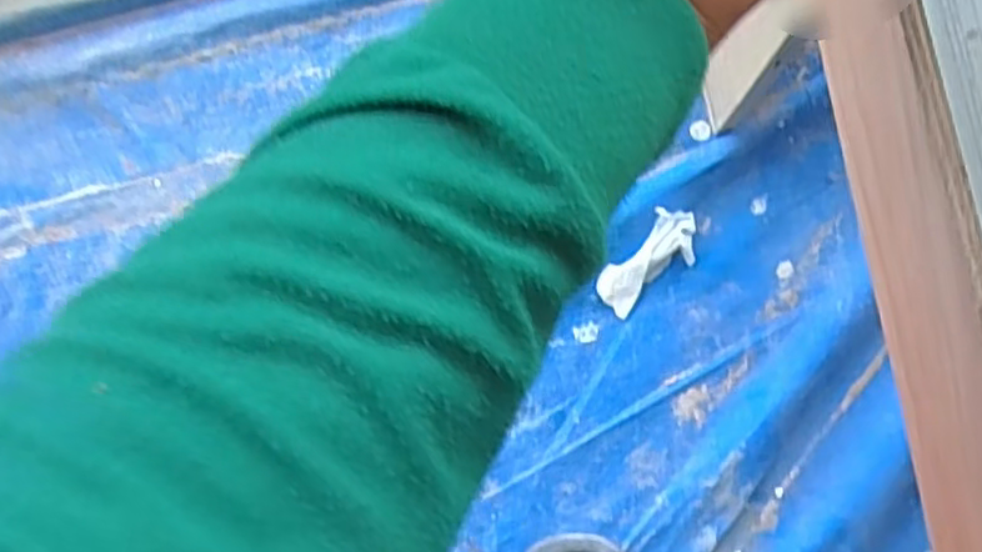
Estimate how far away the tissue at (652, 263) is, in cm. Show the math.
Edges: (694, 214), (612, 310)
Real size: about 12.8 cm
Size in the image = sqrt((694 - 612)^2 + (310 - 214)^2) = 126 px
Focal length: about 830 px
Distance = focal length * real size / size in the image = 830 * 12.8 / 126 = 84.3 cm
